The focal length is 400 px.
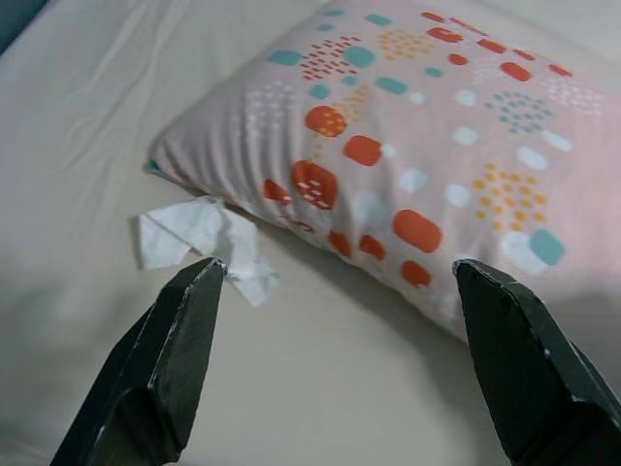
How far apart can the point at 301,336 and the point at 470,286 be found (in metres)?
0.27

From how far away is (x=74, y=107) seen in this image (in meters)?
0.44

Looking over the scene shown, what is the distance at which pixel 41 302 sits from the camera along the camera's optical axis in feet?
1.09

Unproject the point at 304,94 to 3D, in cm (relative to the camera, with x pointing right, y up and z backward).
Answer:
(-0.8, 12.4, -35.4)

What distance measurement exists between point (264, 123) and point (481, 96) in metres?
0.20

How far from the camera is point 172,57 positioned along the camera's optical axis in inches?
20.07

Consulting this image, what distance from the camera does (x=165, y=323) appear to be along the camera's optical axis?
0.08 meters

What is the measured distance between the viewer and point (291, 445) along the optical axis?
319 millimetres

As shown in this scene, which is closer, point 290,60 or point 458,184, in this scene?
point 458,184

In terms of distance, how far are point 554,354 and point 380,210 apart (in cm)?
24.0

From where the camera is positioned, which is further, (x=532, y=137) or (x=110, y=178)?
(x=110, y=178)

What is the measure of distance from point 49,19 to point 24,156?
0.21 metres

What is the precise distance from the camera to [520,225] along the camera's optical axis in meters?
0.29

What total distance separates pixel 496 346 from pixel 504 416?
1.4 cm

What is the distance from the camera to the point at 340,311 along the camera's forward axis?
1.230 feet

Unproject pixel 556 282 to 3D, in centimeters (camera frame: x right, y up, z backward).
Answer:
(17.2, -3.5, -27.8)

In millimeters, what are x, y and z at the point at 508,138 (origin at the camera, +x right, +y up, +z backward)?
(163, 79, -327)

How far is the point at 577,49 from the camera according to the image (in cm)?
86.2

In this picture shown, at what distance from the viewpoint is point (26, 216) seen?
365 millimetres

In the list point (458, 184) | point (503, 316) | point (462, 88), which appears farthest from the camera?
point (462, 88)

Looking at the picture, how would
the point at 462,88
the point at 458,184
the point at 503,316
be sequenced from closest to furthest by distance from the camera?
the point at 503,316 < the point at 458,184 < the point at 462,88

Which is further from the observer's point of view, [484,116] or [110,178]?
[110,178]

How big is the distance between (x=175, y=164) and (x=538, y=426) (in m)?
0.39
